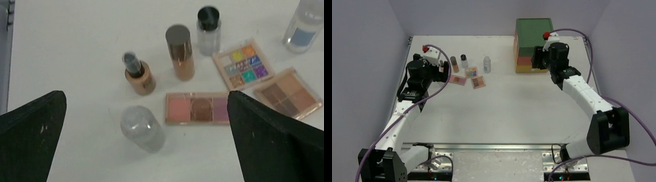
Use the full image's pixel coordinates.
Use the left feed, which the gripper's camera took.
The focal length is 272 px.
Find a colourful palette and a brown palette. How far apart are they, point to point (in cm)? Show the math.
Colourful palette: pixel (244, 64), depth ~ 41.2 cm
Brown palette: pixel (287, 93), depth ~ 38.1 cm
Offset across the image ~ 6.6 cm
Depth offset = 41.2 - 38.1 = 3.1 cm
Straight-line distance = sqrt(offset across the image**2 + depth offset**2) = sqrt(6.6**2 + 3.1**2) = 7.3 cm
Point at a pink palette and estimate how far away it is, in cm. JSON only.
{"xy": [195, 108], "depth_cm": 39.4}
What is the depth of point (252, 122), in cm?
11.1
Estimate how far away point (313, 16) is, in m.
0.333
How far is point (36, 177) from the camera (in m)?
0.114
